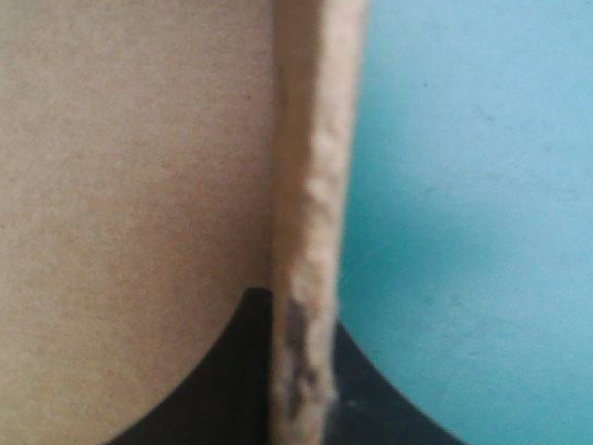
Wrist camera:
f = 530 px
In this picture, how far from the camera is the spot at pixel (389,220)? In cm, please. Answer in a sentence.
The camera sees the spot at pixel (389,220) at a depth of 15.7 centimetres.

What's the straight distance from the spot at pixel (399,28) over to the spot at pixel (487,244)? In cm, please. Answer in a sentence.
Measured point to point, the spot at pixel (399,28) and the spot at pixel (487,244) are 6.6 centimetres apart.

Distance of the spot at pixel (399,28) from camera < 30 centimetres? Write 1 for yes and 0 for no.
1

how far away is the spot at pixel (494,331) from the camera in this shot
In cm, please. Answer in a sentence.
The range from the camera to the spot at pixel (494,331) is 16.2 centimetres.

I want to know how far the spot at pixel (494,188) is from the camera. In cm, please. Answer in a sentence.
The spot at pixel (494,188) has a depth from the camera of 15.3 centimetres.

